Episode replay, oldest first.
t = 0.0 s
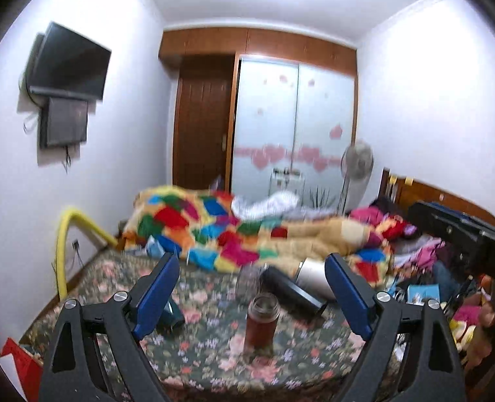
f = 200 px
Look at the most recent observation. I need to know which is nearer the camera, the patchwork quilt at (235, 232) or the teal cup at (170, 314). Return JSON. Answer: {"estimate": "teal cup"}
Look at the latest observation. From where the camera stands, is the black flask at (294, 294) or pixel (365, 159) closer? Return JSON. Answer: {"estimate": "black flask at (294, 294)"}
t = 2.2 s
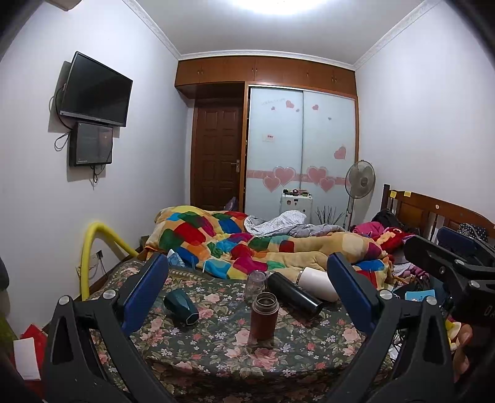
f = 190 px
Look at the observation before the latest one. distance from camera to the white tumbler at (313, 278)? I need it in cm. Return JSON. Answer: {"estimate_cm": 47.7}
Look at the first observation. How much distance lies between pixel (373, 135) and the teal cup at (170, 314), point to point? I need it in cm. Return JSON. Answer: {"estimate_cm": 234.2}
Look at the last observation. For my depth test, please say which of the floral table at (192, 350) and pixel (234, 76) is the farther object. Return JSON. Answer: {"estimate": "pixel (234, 76)"}
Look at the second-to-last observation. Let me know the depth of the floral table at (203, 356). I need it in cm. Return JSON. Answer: {"estimate_cm": 31.0}
